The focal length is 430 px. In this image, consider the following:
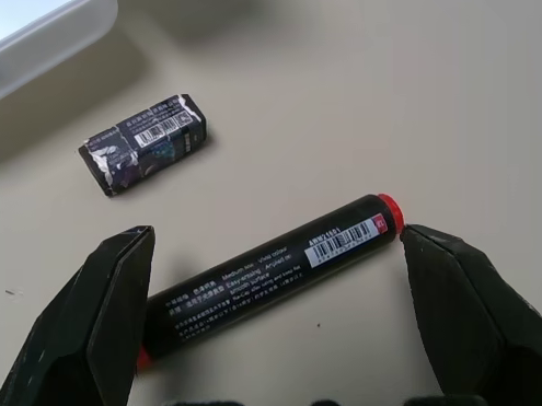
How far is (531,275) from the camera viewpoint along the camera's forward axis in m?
0.151

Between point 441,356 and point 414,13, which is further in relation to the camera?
point 414,13

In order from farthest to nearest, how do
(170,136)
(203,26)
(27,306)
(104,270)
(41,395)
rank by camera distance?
(203,26), (170,136), (27,306), (104,270), (41,395)

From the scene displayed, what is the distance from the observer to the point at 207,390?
0.127 meters

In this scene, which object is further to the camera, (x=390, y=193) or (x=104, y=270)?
(x=390, y=193)

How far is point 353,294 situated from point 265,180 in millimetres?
49

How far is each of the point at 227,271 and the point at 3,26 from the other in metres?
0.128

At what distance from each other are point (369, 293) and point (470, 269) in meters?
0.054

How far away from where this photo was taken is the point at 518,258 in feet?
0.501

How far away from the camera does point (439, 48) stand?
18.6 centimetres

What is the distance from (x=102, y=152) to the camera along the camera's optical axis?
139 millimetres

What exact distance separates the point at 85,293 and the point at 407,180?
11.8 centimetres

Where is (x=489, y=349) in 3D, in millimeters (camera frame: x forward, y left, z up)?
(80, -40, -27)

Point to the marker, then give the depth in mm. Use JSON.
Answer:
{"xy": [267, 275], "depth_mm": 132}

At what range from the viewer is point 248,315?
135 mm

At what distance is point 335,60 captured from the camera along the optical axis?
17.6 centimetres

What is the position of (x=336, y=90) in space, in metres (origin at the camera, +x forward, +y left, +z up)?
(0.171, -0.025, 0.044)

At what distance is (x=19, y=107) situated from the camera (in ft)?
0.503
